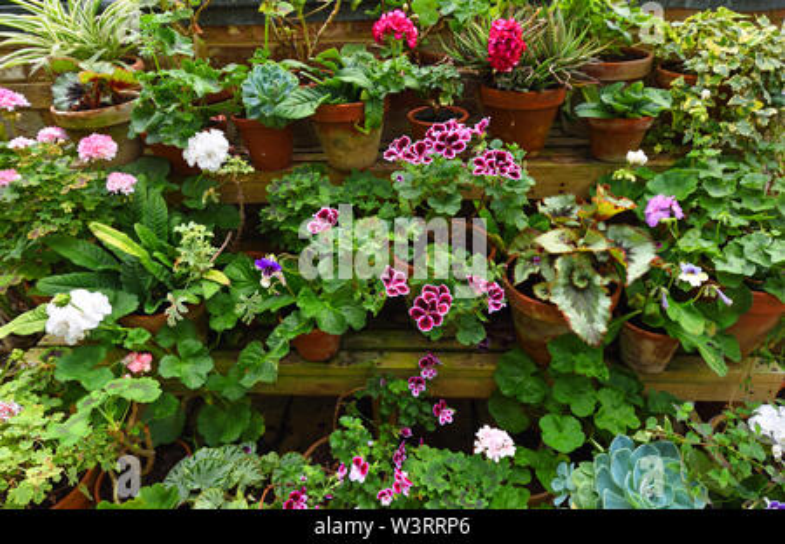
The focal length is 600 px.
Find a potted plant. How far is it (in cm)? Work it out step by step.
Location: (149, 262)
Opposite edges: (49, 248), (227, 279)
Apparent span = √((227 - 49)² + (279 - 248)²) = 181 px
Actual span ≈ 28.0 cm
Depth = focal length · actual span / apparent span = 600 · 28.0 / 181 = 92.8 cm
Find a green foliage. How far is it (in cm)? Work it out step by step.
Location: (623, 102)
Opposite edges: (576, 107), (670, 100)
Apparent span = √((670 - 576)² + (107 - 100)²) = 94 px
Actual span ≈ 15.2 cm
Depth = focal length · actual span / apparent span = 600 · 15.2 / 94 = 97.0 cm
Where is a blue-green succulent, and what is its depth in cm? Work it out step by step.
Location: (630, 480)
Opposite edges: (552, 482), (702, 485)
Apparent span = √((702 - 552)² + (485 - 482)²) = 150 px
Actual span ≈ 19.7 cm
Depth = focal length · actual span / apparent span = 600 · 19.7 / 150 = 78.8 cm
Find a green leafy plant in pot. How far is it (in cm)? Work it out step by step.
Location: (573, 269)
Opposite edges: (520, 346), (621, 199)
Apparent span = √((621 - 520)² + (346 - 199)²) = 178 px
Actual span ≈ 25.8 cm
Depth = focal length · actual span / apparent span = 600 · 25.8 / 178 = 87.0 cm
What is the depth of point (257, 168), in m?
1.053
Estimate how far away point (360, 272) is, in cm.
88.9
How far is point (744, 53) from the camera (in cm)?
94.0
